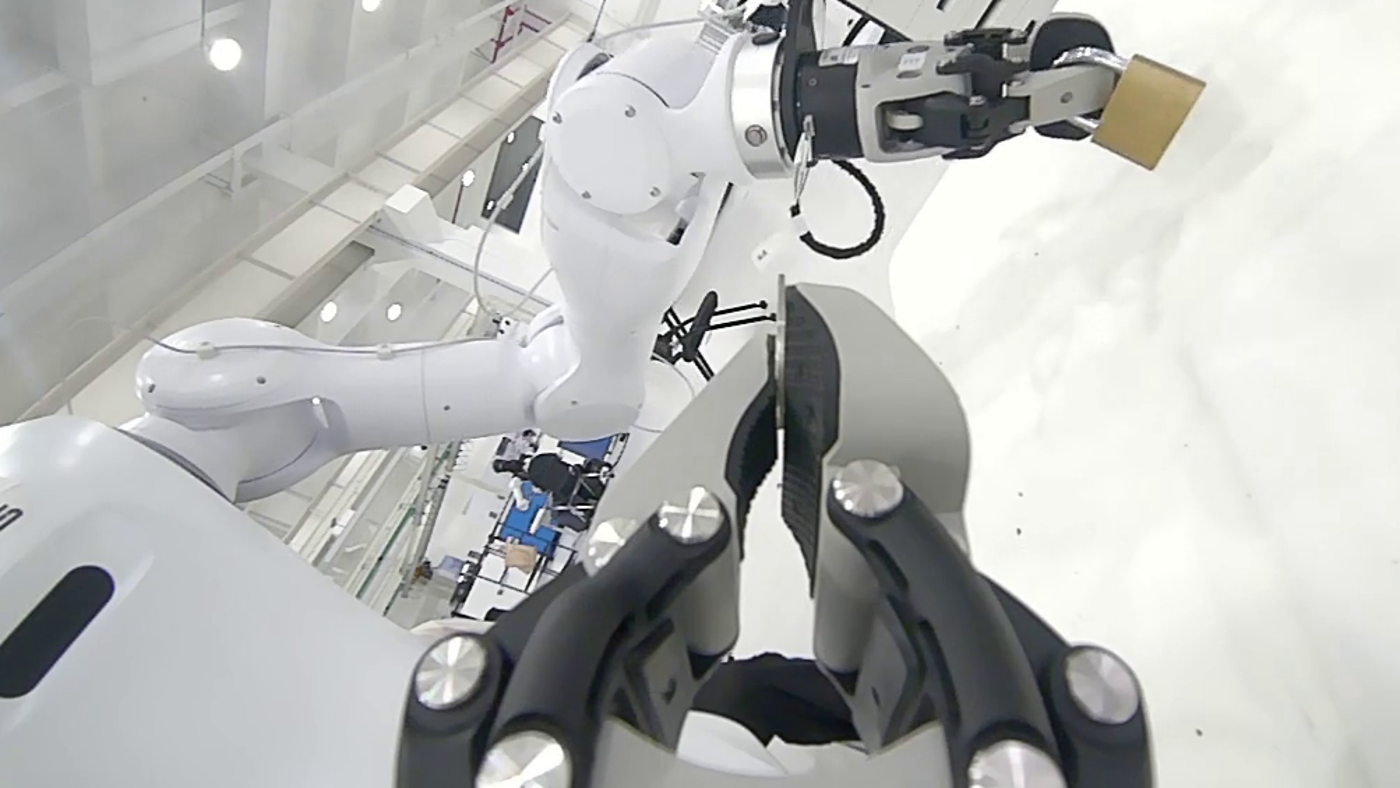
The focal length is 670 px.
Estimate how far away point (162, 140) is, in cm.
347.5
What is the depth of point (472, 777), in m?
0.06
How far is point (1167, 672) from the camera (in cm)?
23.2
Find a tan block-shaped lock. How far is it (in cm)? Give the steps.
Pixel: (1149, 106)
Edges: (1113, 94), (1180, 128)
Size in pixels = sqrt((1180 - 1113)**2 + (128 - 94)**2) = 75 px
Physical size ~ 3.3 cm
Depth = focal length * physical size / size in pixels = 670 * 3.3 / 75 = 29.5 cm
